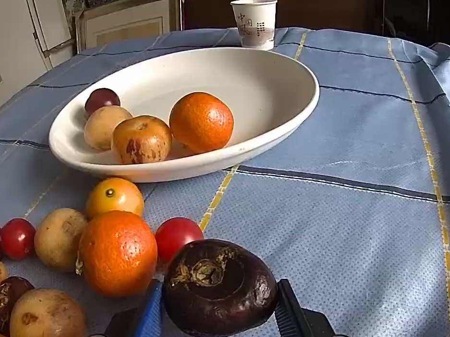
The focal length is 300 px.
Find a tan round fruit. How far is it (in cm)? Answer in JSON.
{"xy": [46, 319], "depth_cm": 11.5}
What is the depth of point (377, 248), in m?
0.157
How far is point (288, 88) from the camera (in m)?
0.272
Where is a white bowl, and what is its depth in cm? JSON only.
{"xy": [271, 91], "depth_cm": 28.8}
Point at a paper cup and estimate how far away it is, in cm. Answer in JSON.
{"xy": [255, 16], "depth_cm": 37.4}
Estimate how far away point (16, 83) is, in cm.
111.1
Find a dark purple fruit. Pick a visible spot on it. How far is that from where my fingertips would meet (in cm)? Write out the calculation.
Where the fingertips would meet: pixel (223, 293), depth ≈ 12.9 cm
Dark purple fruit: pixel (220, 288), depth ≈ 11.1 cm
Forward = object depth - fingertip depth = 11.1 - 12.9 = -1.8 cm
Right of the fingertips ≈ -0.1 cm
Down from the fingertips ≈ -0.7 cm
Distance = √(forward² + right² + down²) = √((-1.8)² + (-0.1)² + (-0.7)²) = 1.9 cm
